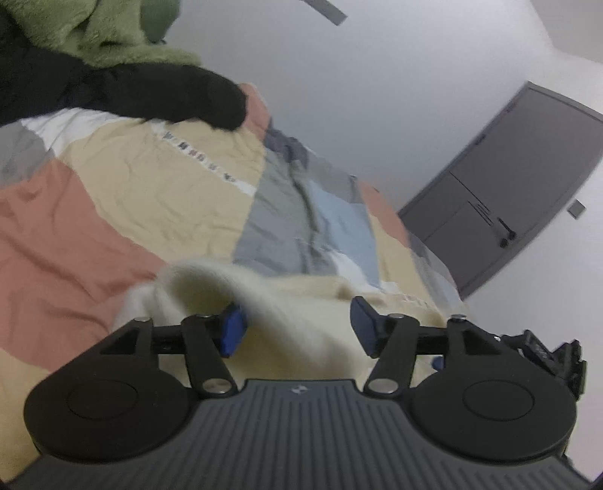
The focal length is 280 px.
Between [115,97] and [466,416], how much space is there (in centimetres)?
46.8

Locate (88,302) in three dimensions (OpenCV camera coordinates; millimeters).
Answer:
(-150, 44, 152)

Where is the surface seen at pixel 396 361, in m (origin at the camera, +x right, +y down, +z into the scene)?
(0.027, 0.035, 0.072)

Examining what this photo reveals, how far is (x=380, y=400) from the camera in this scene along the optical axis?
0.054 metres

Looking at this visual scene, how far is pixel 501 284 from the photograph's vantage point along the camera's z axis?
1.221m

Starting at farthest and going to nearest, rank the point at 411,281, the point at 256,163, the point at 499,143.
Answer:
the point at 499,143 > the point at 411,281 > the point at 256,163

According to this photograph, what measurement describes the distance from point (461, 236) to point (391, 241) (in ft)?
3.721

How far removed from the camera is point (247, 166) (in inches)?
20.01

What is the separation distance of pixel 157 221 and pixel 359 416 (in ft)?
0.947

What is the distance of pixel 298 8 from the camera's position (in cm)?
122.8

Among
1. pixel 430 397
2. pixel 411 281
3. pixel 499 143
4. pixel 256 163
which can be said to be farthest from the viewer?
pixel 499 143

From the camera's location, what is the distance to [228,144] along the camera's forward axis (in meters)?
0.519

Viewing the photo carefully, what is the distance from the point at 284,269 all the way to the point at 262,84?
59.98 inches

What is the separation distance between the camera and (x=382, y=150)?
186.0 centimetres

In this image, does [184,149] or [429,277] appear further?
[429,277]

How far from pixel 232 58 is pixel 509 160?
6.216 feet

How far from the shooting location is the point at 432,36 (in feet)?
4.416

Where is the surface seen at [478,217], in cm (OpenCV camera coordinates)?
(111.6, -14.0, 155.1)

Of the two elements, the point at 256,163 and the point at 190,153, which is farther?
the point at 256,163

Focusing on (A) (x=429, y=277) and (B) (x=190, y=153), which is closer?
(B) (x=190, y=153)

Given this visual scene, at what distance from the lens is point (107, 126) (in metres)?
0.280

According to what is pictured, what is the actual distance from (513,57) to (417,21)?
0.904 meters

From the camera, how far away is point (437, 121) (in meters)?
1.734
